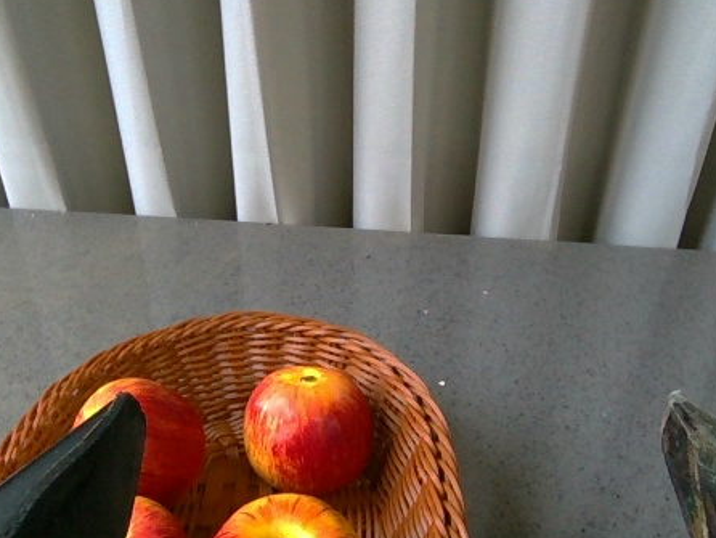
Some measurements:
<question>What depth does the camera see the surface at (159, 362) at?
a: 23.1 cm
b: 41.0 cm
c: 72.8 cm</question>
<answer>b: 41.0 cm</answer>
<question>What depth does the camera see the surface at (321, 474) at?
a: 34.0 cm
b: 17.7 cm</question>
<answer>a: 34.0 cm</answer>
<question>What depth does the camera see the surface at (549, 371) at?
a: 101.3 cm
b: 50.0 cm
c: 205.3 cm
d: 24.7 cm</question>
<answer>b: 50.0 cm</answer>
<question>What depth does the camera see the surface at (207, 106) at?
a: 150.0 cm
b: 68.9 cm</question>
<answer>b: 68.9 cm</answer>
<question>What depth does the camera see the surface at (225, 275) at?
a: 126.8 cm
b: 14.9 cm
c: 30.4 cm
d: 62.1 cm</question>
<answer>d: 62.1 cm</answer>
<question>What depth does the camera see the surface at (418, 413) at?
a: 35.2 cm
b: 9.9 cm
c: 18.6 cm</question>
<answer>a: 35.2 cm</answer>
